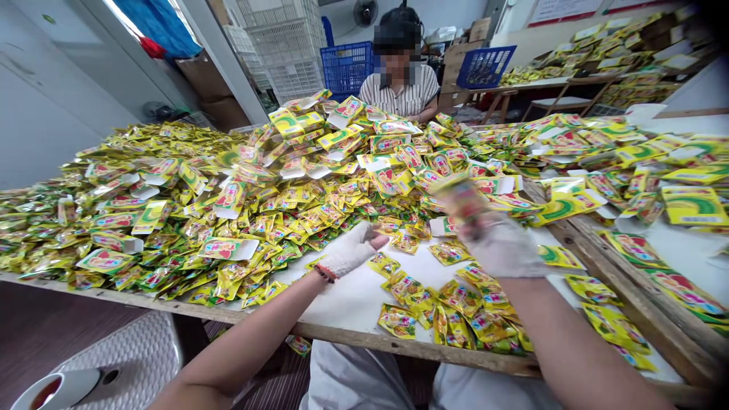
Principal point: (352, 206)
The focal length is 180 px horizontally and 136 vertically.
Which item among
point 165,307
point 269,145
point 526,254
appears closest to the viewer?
point 526,254

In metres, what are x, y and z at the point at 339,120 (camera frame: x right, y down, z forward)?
(-0.036, -0.307, 0.480)

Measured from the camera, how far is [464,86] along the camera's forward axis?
90.44 inches

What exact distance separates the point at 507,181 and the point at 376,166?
326 mm

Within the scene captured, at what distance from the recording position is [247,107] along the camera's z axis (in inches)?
76.93

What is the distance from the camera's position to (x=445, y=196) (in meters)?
0.258

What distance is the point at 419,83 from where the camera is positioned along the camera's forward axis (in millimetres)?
951

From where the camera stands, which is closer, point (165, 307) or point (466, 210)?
point (466, 210)

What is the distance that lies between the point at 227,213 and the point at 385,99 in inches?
44.20

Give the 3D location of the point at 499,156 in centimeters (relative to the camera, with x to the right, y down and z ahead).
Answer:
(49.3, -22.3, 60.1)

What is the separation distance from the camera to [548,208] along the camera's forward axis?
0.402 metres

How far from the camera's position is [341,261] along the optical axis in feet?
0.917

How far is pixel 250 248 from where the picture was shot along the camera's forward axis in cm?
38.7

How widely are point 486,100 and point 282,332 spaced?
455.4cm

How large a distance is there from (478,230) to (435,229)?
14.6 cm

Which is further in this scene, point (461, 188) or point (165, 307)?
point (165, 307)

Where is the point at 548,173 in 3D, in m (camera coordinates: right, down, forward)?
(0.612, -0.135, 0.559)

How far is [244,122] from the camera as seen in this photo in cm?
244.7

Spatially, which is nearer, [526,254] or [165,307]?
[526,254]

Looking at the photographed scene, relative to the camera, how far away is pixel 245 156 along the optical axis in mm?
499

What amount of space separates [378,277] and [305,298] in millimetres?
148

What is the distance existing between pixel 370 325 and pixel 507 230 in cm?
29.2

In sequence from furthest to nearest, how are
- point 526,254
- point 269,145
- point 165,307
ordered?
1. point 269,145
2. point 165,307
3. point 526,254
